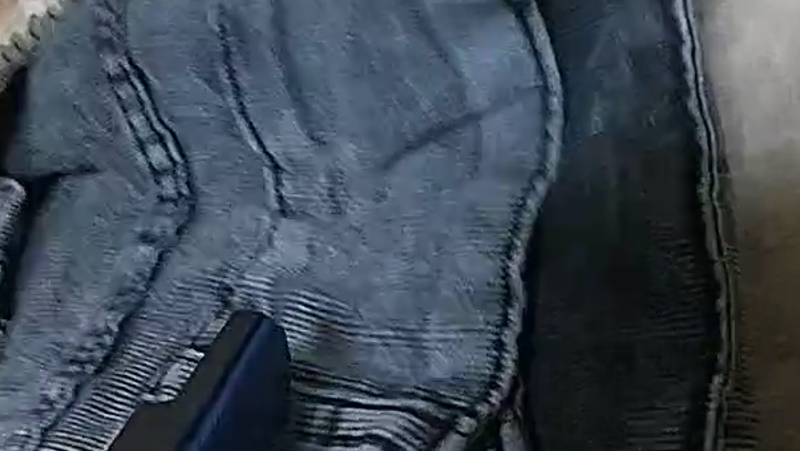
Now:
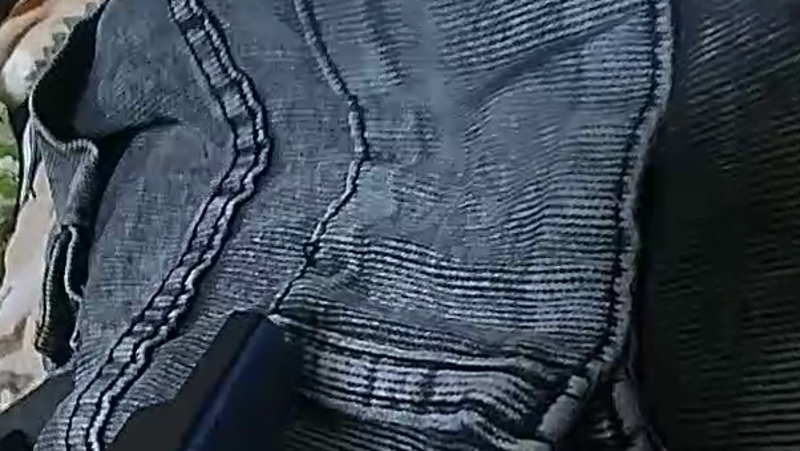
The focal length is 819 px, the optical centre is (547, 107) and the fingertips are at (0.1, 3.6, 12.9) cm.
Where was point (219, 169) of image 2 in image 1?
[143, 217]
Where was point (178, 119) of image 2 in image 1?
[104, 166]
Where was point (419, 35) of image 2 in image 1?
[332, 104]
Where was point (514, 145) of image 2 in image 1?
[417, 209]
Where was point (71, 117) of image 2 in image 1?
[1, 157]
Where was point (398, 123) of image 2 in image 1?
[311, 183]
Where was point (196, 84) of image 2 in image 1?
[122, 134]
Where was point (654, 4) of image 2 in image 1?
[547, 87]
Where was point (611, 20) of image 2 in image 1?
[508, 99]
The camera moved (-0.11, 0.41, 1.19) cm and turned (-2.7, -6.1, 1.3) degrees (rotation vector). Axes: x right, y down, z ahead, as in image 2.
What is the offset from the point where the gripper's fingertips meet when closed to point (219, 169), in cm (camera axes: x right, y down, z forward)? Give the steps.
In image 1: (143, 217)
Lens distortion: too large to triangulate
Estimated depth ≈ 15.2 cm
Right of the camera ≈ -6.5 cm
Down from the camera ≈ 1.2 cm
Offset = (right, down, depth) - fingertips = (-6.5, 1.2, 15.2) - (0.1, 3.6, 12.9) = (-6.6, -2.4, 2.3) cm
Between the fingers? no
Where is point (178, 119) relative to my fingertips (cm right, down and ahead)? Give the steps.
In image 1: (104, 166)
Lens distortion: too large to triangulate
Estimated depth ≈ 16.5 cm
Right of the camera ≈ -8.0 cm
Down from the camera ≈ 0.3 cm
Offset = (right, down, depth) - fingertips = (-8.0, 0.3, 16.5) - (0.1, 3.6, 12.9) = (-8.1, -3.3, 3.6) cm
Between the fingers? no
